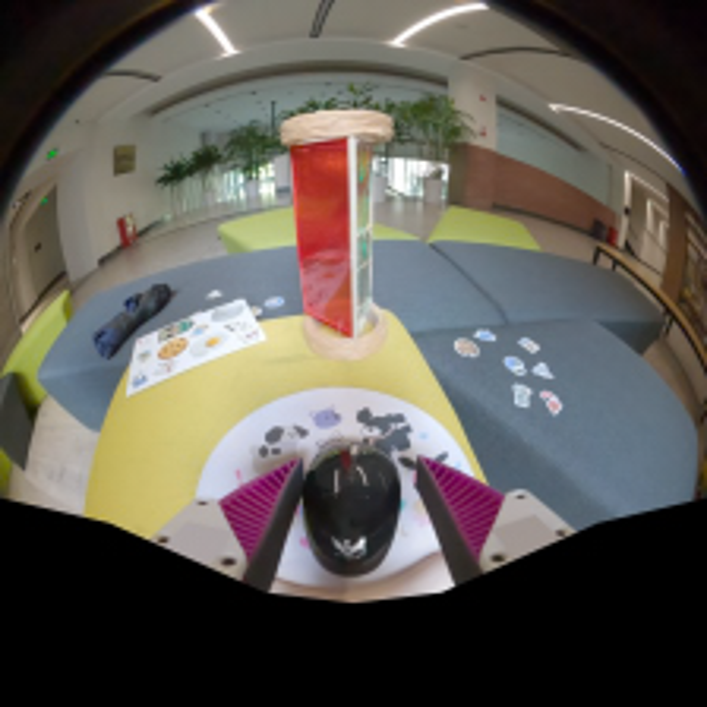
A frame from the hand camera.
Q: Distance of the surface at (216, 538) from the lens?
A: 2.7 inches
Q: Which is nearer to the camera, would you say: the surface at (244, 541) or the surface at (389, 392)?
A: the surface at (244, 541)
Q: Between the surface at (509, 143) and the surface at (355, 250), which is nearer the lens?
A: the surface at (355, 250)
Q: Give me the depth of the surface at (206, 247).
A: 91.0 inches
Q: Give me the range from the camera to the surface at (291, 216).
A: 44.3 inches
